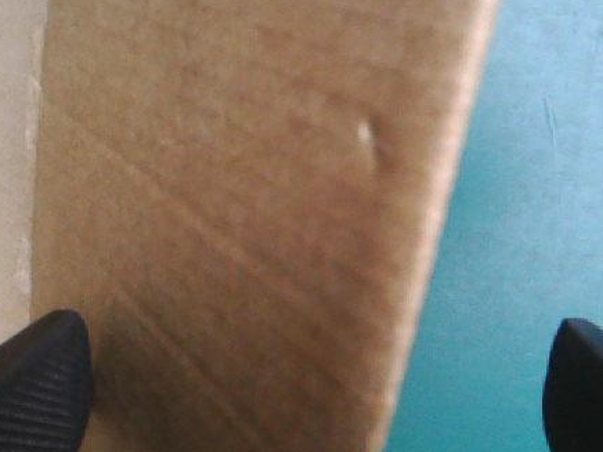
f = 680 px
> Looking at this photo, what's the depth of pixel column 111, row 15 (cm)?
13 cm
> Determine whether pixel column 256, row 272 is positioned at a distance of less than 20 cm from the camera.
yes
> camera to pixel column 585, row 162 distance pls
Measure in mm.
170 mm
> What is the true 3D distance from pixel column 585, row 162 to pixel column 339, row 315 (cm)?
12 cm
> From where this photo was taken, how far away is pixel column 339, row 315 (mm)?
78 mm
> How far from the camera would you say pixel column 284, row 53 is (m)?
0.08 m
